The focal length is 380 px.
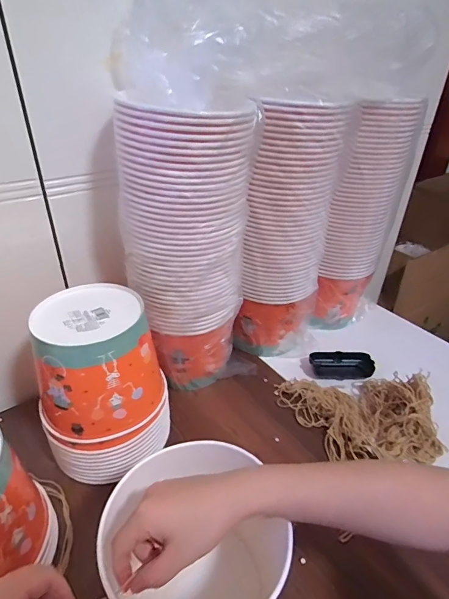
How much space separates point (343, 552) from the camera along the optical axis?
432mm

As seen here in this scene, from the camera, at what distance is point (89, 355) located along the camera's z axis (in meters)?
0.407

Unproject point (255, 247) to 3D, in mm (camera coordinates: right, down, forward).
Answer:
(48, -79, 583)

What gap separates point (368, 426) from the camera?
22.82 inches

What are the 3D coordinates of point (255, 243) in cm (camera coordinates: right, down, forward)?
(4.7, -8.6, 57.8)

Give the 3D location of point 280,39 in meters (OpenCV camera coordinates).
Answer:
(0.061, -0.281, 0.410)

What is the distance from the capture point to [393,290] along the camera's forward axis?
4.081 feet

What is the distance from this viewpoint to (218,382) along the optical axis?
660mm

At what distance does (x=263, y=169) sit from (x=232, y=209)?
0.078 metres

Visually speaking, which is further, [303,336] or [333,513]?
[303,336]

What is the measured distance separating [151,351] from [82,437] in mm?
130

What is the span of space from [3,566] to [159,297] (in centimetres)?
32.4

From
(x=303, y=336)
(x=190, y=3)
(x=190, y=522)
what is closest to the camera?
(x=190, y=522)

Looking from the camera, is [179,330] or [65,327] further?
[179,330]

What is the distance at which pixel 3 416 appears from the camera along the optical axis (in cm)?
58.8

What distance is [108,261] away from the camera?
575 millimetres

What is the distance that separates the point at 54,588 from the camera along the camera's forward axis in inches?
10.66

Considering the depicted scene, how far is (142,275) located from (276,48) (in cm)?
31.3

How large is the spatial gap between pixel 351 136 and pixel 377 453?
45.5 cm

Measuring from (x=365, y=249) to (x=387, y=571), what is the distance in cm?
48.5

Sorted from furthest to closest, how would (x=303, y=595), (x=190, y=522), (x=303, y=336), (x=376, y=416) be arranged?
(x=303, y=336) → (x=376, y=416) → (x=303, y=595) → (x=190, y=522)

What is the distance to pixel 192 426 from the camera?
0.582 metres
